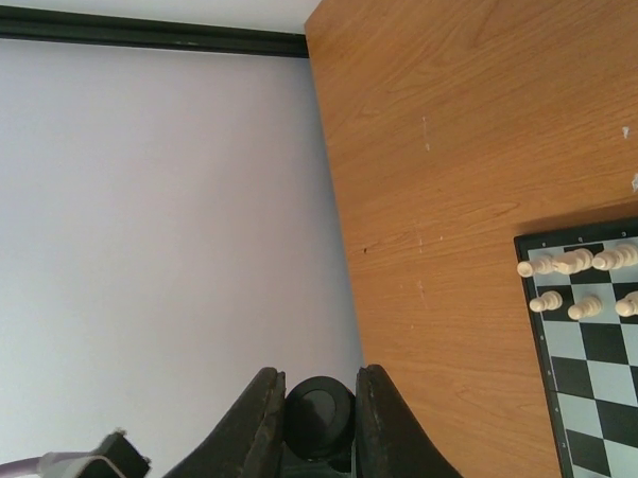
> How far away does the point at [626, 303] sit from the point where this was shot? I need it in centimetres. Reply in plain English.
Roughly 29.4 cm.
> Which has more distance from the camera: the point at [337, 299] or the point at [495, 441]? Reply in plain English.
The point at [337, 299] is further away.
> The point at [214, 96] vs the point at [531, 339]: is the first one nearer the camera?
no
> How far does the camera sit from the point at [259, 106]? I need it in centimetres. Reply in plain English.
Roughly 69.4 cm from the viewpoint.
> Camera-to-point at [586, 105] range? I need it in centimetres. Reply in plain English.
Looks like 32.6 cm.
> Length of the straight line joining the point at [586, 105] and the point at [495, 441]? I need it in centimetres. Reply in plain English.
My estimate is 35.1 cm.
